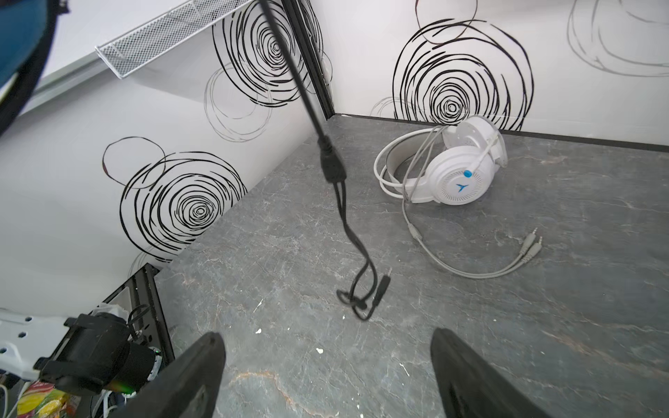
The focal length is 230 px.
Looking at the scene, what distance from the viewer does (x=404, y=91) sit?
63.1cm

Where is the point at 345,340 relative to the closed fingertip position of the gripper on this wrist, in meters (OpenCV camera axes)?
(0.027, 0.126, 0.237)

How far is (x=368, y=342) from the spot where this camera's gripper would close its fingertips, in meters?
0.262

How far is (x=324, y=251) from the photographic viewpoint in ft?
1.467

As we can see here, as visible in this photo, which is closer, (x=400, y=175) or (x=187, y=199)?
(x=400, y=175)

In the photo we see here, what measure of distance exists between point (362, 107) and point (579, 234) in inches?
24.30

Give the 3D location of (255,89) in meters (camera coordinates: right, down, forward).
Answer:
(-0.213, -0.327, 0.693)

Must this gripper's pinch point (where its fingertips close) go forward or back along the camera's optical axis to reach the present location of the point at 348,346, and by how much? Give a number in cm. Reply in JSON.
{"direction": "forward", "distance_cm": 23.0}

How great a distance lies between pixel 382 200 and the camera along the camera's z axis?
0.478 meters

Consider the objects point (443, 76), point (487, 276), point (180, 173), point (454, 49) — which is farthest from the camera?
point (180, 173)

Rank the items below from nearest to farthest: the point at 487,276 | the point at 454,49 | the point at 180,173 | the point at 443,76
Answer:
the point at 487,276 < the point at 454,49 < the point at 443,76 < the point at 180,173

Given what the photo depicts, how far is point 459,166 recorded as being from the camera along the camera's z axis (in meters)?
0.344

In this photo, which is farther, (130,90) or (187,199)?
(187,199)

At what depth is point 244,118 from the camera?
698 millimetres

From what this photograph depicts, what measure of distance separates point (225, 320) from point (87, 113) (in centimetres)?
49.6

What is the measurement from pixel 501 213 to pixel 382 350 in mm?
270

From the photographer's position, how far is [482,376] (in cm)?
6.6

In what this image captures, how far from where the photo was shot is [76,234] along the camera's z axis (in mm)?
533

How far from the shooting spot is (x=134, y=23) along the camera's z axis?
49.0 cm

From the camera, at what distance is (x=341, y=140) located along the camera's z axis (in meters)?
0.693

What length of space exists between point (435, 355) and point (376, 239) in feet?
1.089

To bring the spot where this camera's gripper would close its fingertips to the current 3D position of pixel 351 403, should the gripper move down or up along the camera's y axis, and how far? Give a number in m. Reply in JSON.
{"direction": "down", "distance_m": 0.171}

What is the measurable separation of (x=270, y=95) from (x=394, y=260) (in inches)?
23.83

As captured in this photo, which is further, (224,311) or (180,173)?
(180,173)

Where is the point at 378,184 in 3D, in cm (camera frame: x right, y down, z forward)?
(11.3, -4.7, 51.3)

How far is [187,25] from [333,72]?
1.382 feet

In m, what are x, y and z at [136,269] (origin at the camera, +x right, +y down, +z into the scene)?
(-0.514, 0.157, 0.631)
